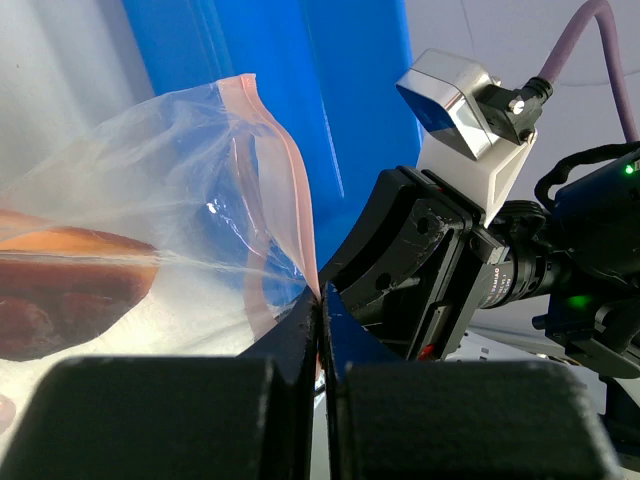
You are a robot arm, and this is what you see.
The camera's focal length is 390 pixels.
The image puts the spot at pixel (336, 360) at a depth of eight centimetres.
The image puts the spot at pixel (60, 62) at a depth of twenty-eight centimetres.
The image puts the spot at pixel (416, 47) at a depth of fifty-nine centimetres.
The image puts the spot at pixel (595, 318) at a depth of twenty-two centimetres.
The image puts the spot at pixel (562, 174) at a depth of twenty-two centimetres.
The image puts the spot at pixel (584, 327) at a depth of twenty-two centimetres.
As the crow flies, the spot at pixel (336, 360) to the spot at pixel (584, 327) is twenty-one centimetres.
